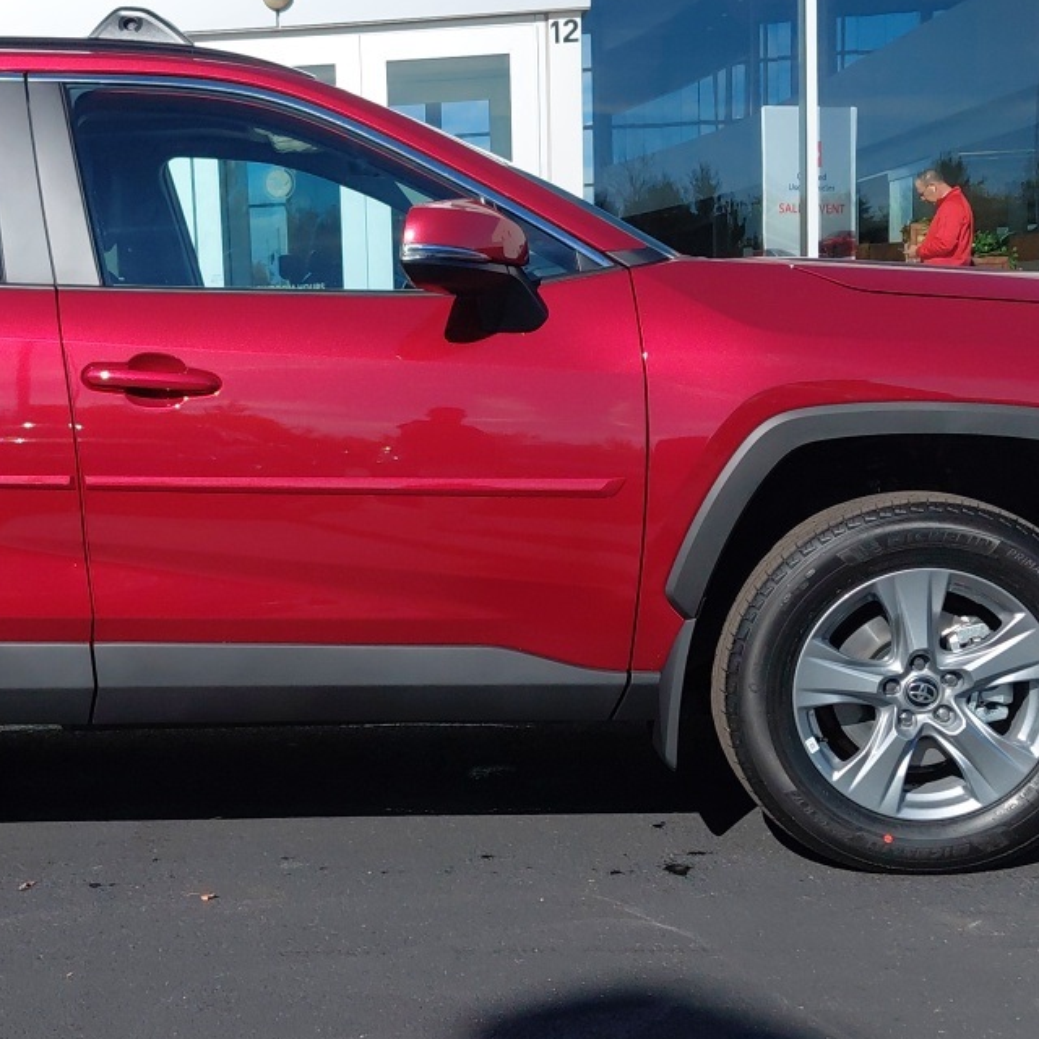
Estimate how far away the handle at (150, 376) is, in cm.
350.5
